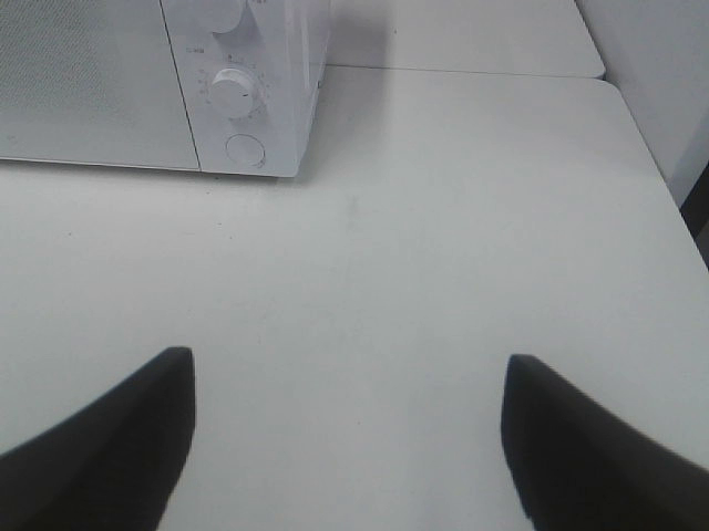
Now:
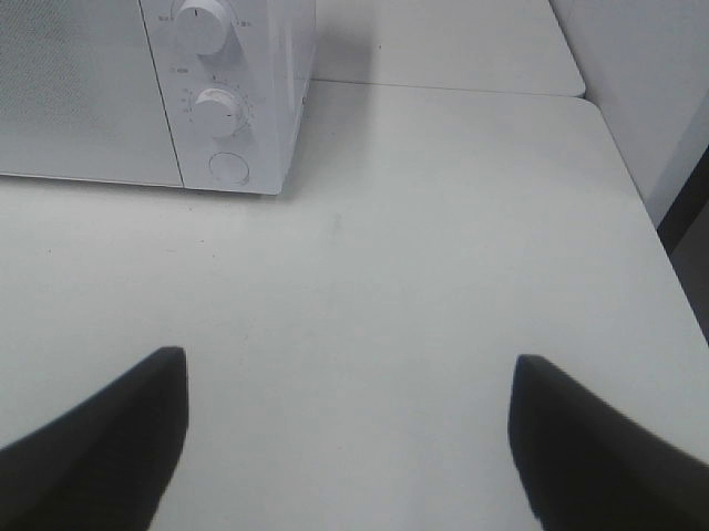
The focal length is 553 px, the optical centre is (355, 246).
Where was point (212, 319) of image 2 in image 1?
[229, 299]
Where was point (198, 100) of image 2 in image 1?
[215, 80]
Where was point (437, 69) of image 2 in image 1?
[453, 52]
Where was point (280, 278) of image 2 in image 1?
[297, 259]
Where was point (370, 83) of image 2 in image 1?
[386, 67]
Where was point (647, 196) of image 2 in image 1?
[670, 176]
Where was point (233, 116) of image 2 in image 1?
[249, 96]
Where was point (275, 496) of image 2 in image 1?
[294, 472]
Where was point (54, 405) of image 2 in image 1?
[75, 383]
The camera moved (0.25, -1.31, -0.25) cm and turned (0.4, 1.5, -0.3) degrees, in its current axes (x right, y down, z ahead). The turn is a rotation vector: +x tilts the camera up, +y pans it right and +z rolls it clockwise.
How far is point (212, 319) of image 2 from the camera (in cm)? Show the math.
In image 1: (229, 299)
Lens distortion: small
With the camera's turn undone = (229, 299) rotated by (-0.4, -1.5, 0.3) degrees = (213, 303)
Parallax in y = 303 - 319 = -16 px
Pixels from centre = 303 - 246 = 57 px
Depth = (focal length * move down - pixels from centre * move ahead) / parallax = (553 * (-1.31) - 57 * (-0.25)) / (-16) = (-724.43 - (-14.25)) / (-16) = -710.18 / (-16) = 44.4 cm
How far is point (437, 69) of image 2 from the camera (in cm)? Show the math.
In image 1: (453, 52)
Lens distortion: small
With the camera's turn undone = (453, 52) rotated by (-0.4, -1.5, 0.3) degrees = (439, 58)
Parallax in y = 58 - 69 = -11 px
Pixels from centre = 58 - 246 = -188 px
Depth = (focal length * move down - pixels from centre * move ahead) / parallax = (553 * (-1.31) - (-188) * (-0.25)) / (-11) = (-724.43 - 47) / (-11) = -771.43 / (-11) = 70.1 cm
